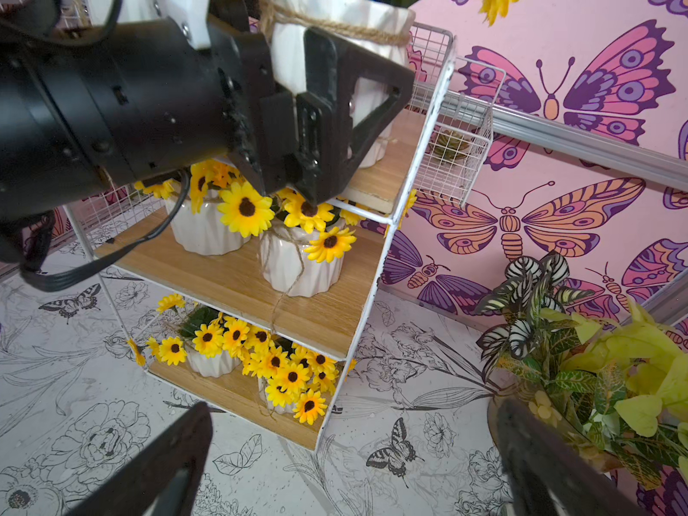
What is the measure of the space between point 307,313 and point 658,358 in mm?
426

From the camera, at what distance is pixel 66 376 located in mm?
458

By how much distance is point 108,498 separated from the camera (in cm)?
6.3

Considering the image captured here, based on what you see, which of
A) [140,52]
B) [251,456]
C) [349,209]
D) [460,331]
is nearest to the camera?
[140,52]

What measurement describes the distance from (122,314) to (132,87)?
55.8cm

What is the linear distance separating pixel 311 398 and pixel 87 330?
0.45 m

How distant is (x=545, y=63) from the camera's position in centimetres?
39.9

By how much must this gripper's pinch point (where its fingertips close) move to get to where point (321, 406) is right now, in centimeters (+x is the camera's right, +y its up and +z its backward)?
(-2.9, -10.5, -23.0)

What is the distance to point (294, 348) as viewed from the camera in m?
0.38

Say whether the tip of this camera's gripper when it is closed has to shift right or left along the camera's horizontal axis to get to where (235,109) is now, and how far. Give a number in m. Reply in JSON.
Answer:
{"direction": "left", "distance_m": 0.053}

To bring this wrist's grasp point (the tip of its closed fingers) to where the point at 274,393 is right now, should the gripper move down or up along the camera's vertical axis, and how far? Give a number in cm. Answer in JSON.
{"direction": "down", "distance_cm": 10.6}

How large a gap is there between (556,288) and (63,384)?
2.442 ft

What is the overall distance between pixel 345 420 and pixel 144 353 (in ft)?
1.16

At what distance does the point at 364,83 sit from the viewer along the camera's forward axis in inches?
5.70

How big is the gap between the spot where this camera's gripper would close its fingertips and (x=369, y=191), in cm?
11.6

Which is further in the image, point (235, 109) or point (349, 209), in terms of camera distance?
point (349, 209)

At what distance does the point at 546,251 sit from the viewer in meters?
0.54

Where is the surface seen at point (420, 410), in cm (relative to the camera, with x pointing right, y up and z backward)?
(13.5, -24.7, -50.5)

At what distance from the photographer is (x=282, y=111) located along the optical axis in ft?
0.42

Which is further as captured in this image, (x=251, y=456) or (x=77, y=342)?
(x=77, y=342)

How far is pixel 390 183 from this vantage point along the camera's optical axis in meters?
0.18

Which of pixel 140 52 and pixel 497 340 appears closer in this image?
pixel 140 52

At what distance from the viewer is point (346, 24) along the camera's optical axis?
130 millimetres

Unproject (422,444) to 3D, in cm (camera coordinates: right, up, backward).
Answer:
(12.6, -28.0, -46.6)

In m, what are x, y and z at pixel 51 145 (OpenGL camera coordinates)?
(-0.105, 0.038, -0.107)

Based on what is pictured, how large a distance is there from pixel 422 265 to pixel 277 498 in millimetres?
468

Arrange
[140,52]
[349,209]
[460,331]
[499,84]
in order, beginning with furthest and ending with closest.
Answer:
[460,331], [499,84], [349,209], [140,52]
